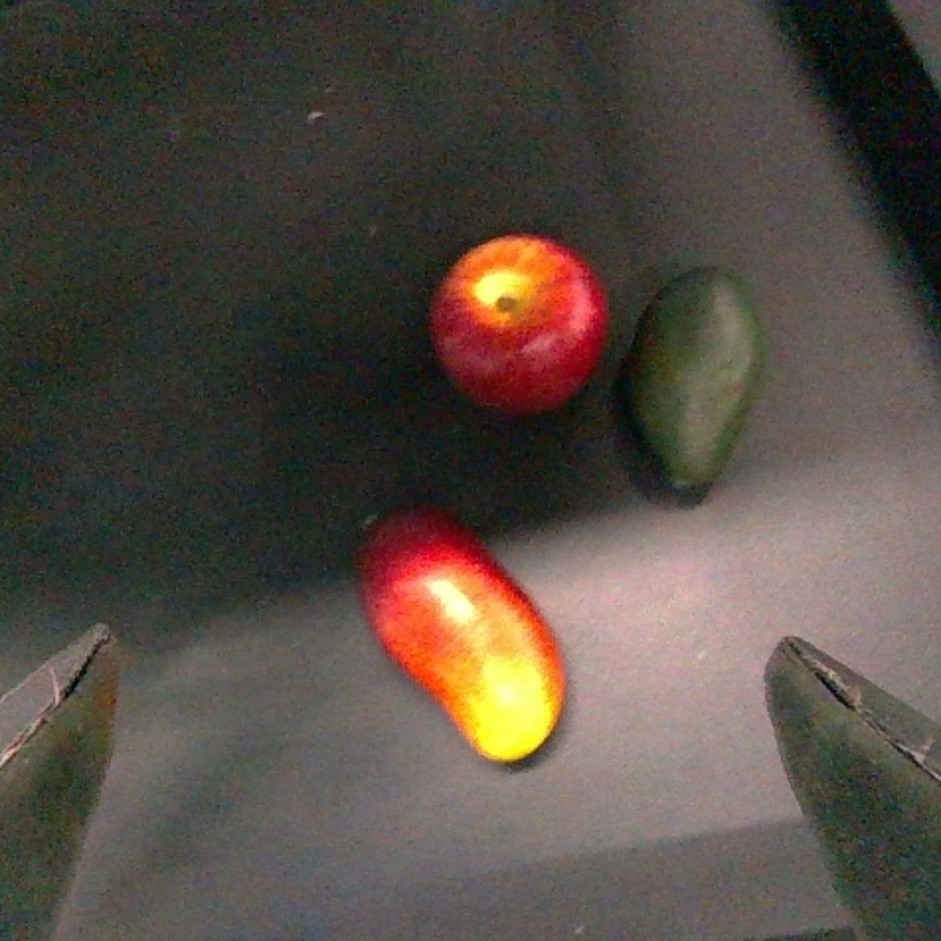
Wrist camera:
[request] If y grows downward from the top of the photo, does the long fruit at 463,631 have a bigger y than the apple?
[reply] yes
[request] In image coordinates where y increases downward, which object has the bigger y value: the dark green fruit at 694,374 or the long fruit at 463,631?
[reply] the long fruit
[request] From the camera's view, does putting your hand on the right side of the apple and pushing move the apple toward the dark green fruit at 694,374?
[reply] no
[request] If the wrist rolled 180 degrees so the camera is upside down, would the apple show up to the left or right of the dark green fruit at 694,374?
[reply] right
